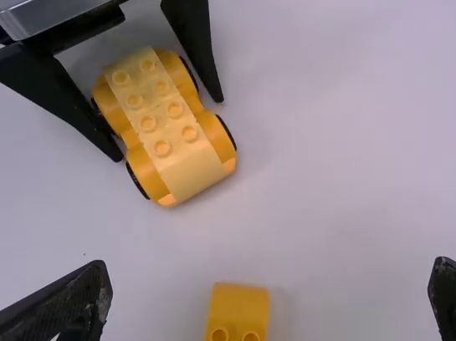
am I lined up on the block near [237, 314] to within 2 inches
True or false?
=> False.
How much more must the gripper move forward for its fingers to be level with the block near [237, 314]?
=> 1.8 inches.
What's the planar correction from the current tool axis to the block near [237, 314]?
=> Left 0.7 inches, down 2.9 inches.
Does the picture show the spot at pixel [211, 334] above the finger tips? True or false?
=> False.
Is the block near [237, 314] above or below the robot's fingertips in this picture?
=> Below.
